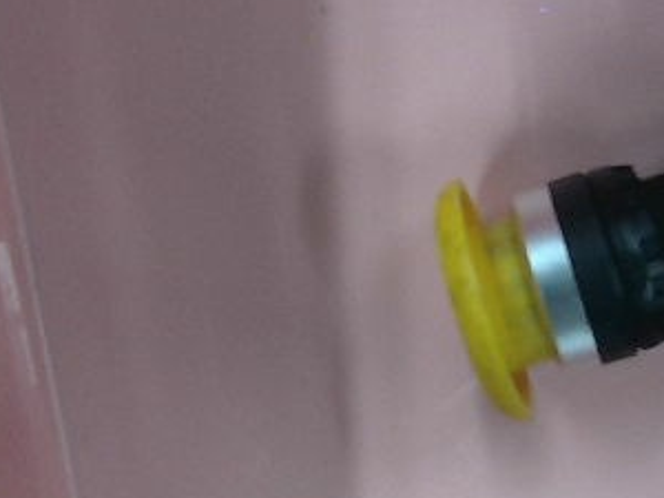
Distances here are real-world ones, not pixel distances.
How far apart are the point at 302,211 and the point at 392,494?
0.193 feet

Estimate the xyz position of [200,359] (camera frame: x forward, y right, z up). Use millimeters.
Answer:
(194, -24, -21)

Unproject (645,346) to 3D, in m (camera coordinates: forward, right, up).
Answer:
(0.148, 0.046, -0.014)

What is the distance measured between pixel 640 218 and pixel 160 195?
85 mm

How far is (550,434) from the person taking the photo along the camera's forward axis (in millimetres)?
187

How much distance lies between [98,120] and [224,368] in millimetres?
50

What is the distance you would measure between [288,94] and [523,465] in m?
0.081

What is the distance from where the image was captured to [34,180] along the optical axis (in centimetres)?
18.8

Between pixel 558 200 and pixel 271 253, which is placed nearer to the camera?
pixel 558 200

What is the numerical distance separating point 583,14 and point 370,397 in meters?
0.078

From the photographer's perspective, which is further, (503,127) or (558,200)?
(503,127)

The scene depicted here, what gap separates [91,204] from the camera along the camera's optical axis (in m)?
0.187

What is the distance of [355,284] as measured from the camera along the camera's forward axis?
0.184 metres

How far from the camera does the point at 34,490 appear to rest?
0.198 metres

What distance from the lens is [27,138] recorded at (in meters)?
0.185

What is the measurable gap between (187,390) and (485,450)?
0.189 feet

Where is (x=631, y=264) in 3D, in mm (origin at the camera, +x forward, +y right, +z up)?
(141, 42, -2)

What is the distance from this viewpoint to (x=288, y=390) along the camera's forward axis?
193mm

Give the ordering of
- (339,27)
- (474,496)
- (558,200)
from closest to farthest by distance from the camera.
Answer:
(558,200)
(339,27)
(474,496)

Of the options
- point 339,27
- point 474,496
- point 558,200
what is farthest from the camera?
point 474,496

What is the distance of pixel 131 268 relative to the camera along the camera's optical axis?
0.623 feet

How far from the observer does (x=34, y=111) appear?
0.602 ft
